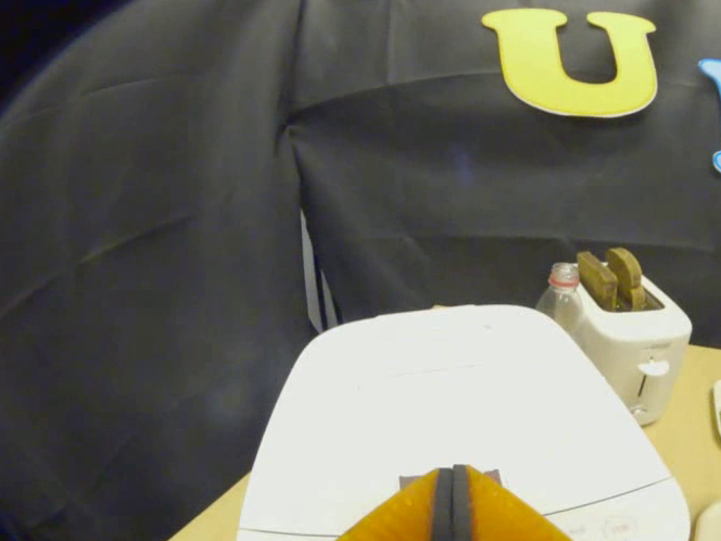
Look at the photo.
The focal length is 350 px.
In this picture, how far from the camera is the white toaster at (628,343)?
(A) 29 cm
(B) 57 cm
(A) 29 cm
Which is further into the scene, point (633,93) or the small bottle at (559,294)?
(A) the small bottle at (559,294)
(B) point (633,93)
(B) point (633,93)
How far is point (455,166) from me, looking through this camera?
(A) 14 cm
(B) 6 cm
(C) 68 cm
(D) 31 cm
(C) 68 cm
